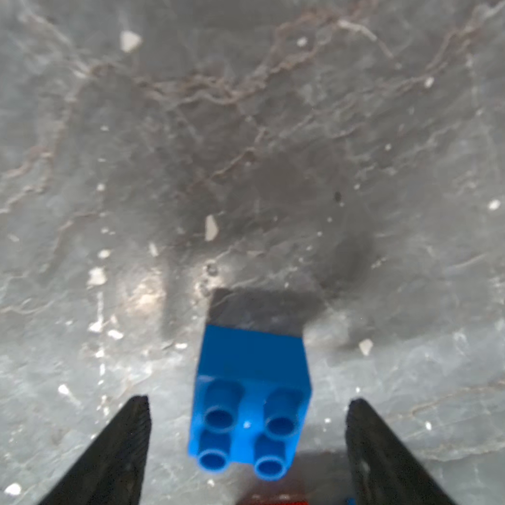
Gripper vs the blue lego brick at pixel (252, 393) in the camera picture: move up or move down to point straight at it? up
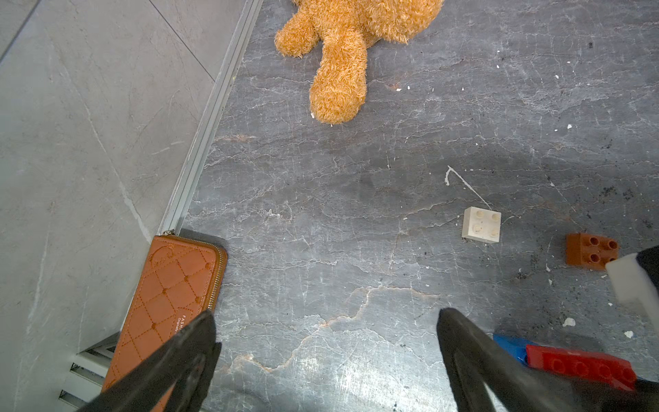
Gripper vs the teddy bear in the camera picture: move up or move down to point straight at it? up
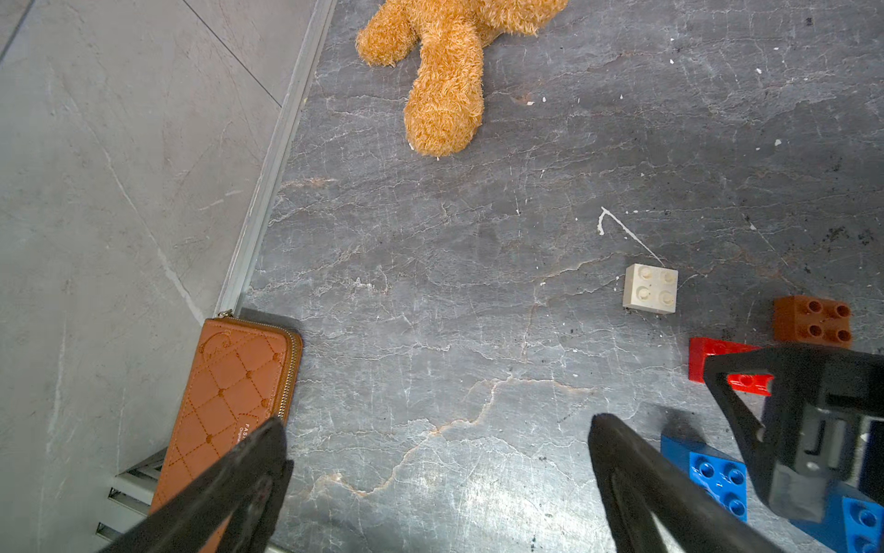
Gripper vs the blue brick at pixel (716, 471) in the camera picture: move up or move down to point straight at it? down
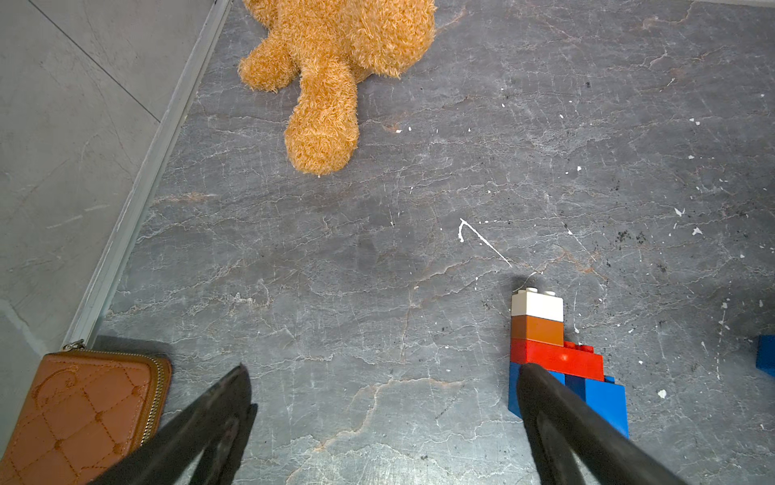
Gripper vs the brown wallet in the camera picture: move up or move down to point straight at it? down
